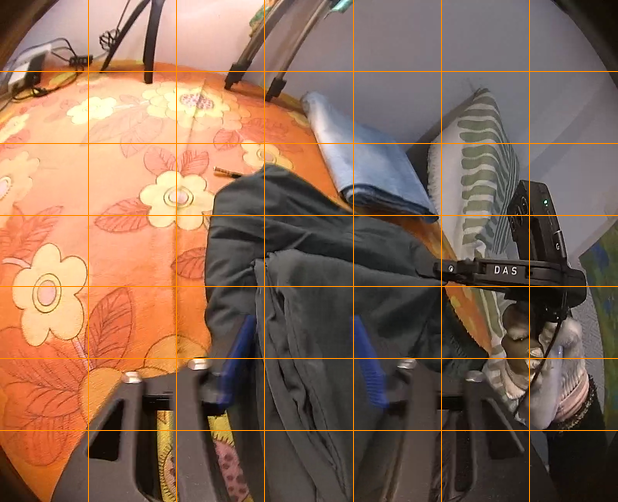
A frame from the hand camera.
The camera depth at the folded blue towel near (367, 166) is 14 inches.
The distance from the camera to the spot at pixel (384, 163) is 16 inches.
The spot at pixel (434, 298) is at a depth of 8 inches.
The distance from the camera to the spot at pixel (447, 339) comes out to 8 inches.
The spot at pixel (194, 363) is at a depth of 3 inches.
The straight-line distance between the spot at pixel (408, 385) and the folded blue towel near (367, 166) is 14 inches.
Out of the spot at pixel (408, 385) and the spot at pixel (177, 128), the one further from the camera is the spot at pixel (177, 128).
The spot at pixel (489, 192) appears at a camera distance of 20 inches.
